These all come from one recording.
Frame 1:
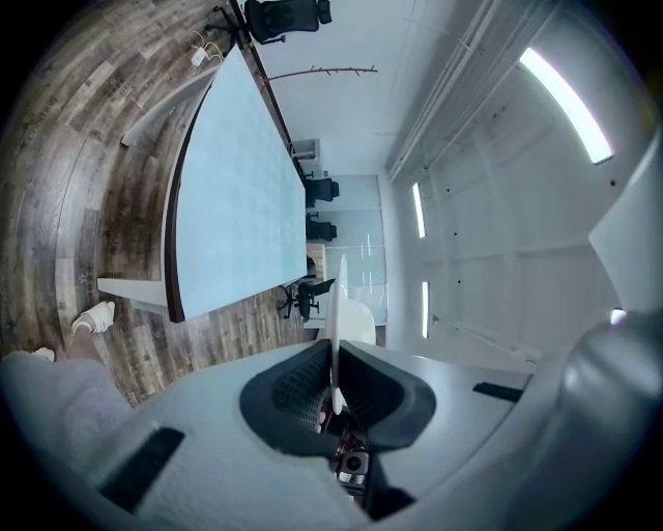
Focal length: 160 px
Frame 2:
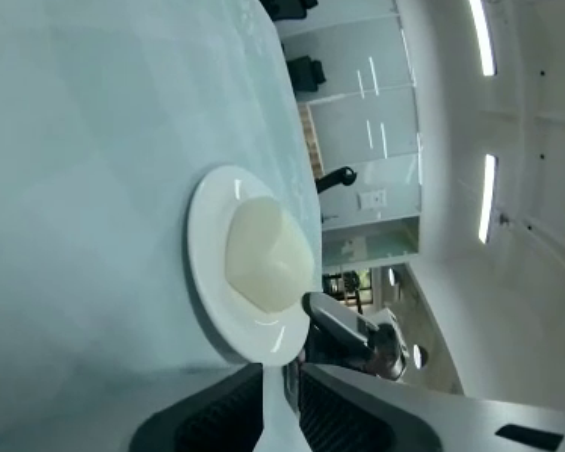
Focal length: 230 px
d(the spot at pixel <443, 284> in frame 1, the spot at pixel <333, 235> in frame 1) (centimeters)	311
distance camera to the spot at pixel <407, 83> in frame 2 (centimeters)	301
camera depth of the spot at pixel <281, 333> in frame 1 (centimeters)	249
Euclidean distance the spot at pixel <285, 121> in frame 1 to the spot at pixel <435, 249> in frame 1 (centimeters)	464
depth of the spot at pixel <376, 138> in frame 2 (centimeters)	344
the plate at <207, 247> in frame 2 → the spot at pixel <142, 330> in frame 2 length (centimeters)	6
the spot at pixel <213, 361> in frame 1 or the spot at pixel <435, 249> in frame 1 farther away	spot at pixel <435, 249> in frame 1
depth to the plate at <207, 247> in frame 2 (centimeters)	13
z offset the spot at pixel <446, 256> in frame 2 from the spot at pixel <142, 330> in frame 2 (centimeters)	379
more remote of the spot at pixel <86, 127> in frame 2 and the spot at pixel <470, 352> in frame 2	spot at pixel <470, 352> in frame 2
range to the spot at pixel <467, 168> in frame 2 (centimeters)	331
